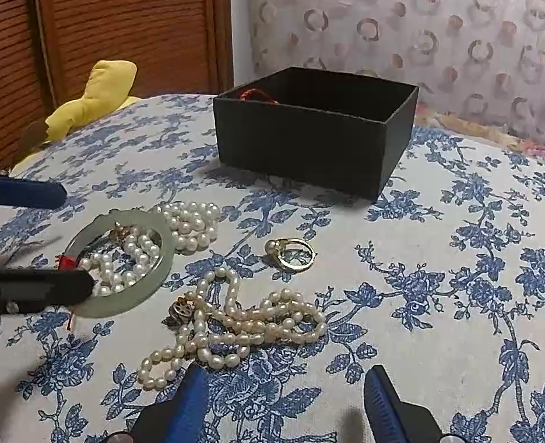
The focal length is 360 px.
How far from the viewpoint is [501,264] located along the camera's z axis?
0.183m

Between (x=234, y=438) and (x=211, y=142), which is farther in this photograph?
(x=211, y=142)

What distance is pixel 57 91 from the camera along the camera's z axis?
79.1 centimetres

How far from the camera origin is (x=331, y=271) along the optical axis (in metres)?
0.184

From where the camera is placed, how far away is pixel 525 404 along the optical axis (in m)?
0.111

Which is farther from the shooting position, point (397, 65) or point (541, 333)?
point (397, 65)

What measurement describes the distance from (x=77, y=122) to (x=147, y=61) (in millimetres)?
542

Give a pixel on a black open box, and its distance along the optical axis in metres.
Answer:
(317,137), 0.231 metres

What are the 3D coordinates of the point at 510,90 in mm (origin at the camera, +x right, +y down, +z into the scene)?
(1299, -804, 1599)

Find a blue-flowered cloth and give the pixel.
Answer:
(492, 335)

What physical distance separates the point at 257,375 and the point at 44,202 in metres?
0.180

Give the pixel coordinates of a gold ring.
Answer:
[291, 253]

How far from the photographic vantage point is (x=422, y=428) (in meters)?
0.074

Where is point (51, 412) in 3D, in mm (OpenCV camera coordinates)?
(-100, 79, 120)

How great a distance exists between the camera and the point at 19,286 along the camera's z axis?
0.383 feet

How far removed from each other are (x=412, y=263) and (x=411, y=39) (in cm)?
203.1

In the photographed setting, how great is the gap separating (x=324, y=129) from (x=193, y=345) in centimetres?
15.4

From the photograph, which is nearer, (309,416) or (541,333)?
(309,416)

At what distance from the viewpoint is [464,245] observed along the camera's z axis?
0.197 meters

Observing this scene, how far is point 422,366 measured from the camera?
0.134 m
